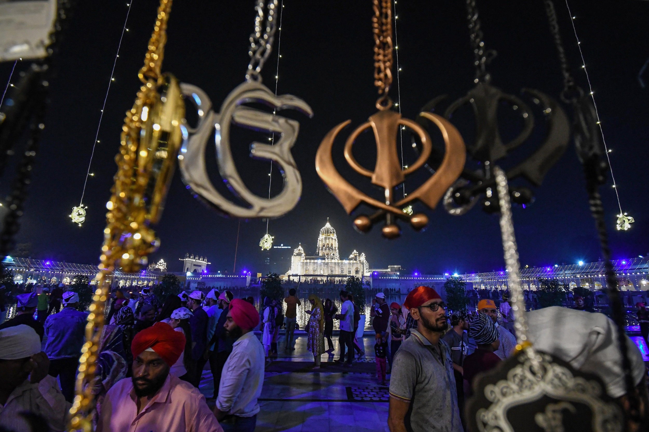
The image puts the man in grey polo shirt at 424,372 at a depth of 2.12 meters.
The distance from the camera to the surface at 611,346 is 1.21 meters.
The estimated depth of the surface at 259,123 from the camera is 1.41 meters.
